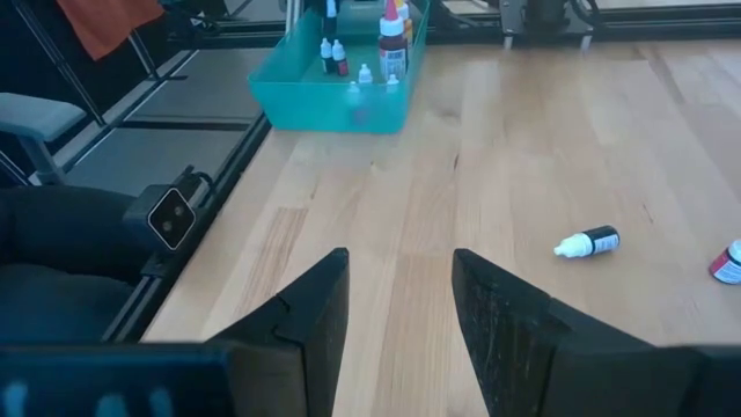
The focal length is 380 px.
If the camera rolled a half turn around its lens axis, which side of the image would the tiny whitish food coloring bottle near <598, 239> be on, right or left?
left
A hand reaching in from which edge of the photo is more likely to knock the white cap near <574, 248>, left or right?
right
